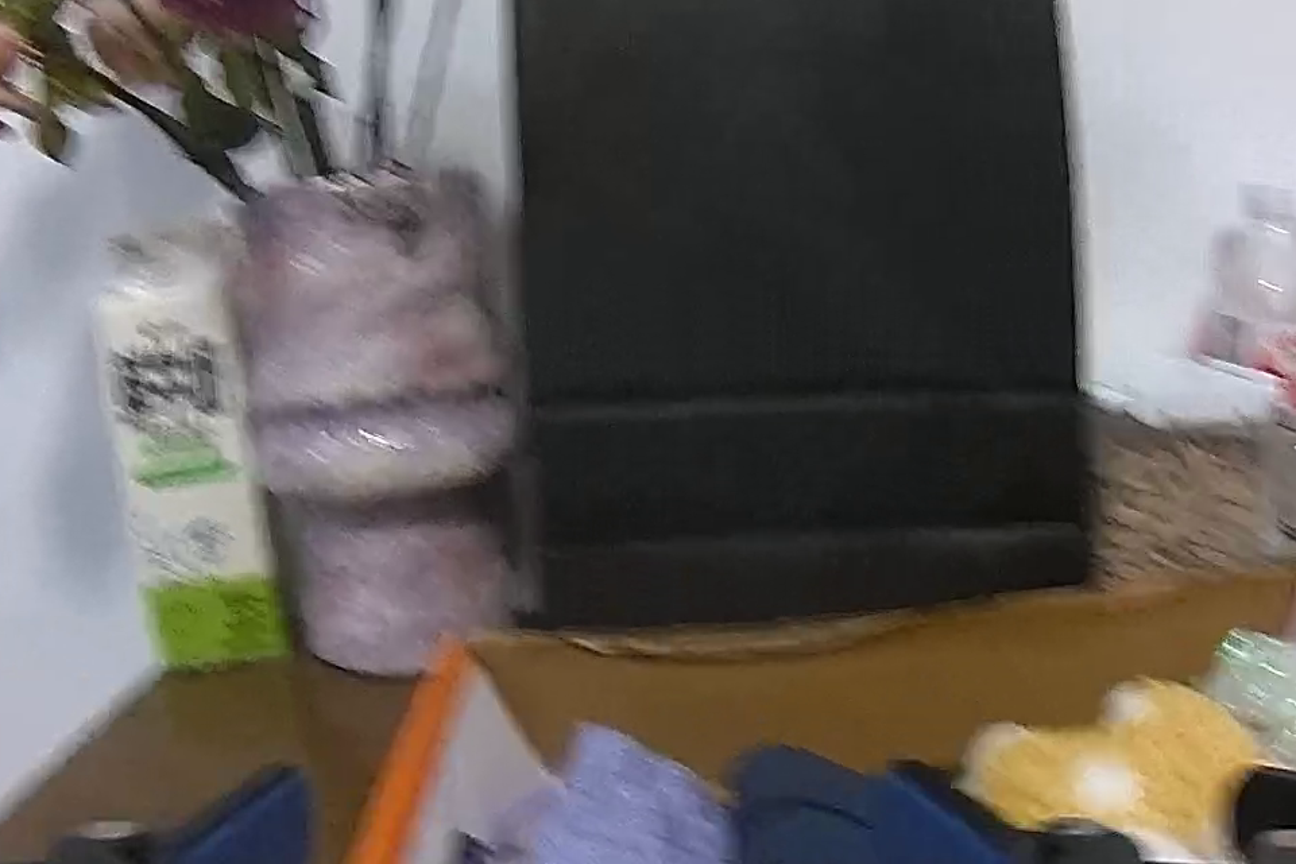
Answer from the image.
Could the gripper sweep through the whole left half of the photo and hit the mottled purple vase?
yes
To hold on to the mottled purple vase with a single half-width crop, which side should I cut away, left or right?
right
